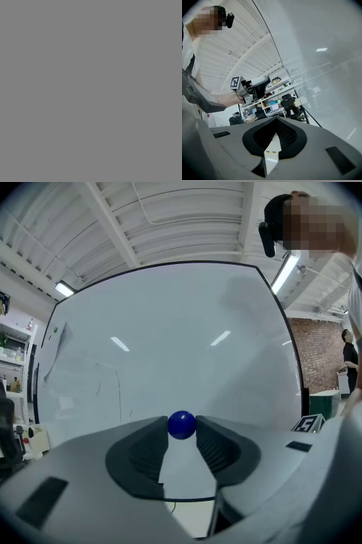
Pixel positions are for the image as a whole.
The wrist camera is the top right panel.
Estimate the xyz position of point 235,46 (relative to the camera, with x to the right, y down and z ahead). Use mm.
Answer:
(-1337, -1559, 1382)

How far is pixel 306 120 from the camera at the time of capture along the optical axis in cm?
94.5

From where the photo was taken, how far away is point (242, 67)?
98.21 inches

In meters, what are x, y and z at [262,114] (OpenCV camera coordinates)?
(-0.417, 1.071, 2.213)

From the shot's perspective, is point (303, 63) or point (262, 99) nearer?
point (303, 63)

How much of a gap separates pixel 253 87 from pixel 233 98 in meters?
0.11

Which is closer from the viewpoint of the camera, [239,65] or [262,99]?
[239,65]

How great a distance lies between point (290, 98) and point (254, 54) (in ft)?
7.79

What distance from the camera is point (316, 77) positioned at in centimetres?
15.9

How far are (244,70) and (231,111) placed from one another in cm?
309.1

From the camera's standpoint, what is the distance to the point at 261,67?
3.11 metres

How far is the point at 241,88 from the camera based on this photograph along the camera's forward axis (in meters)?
0.21

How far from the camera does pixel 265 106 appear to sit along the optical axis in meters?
3.43

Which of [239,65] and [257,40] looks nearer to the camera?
[257,40]

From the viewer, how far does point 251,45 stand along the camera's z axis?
1616 mm

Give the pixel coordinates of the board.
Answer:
(340, 70)

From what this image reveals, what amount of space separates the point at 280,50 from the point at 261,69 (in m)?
3.01

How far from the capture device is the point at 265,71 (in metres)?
3.68
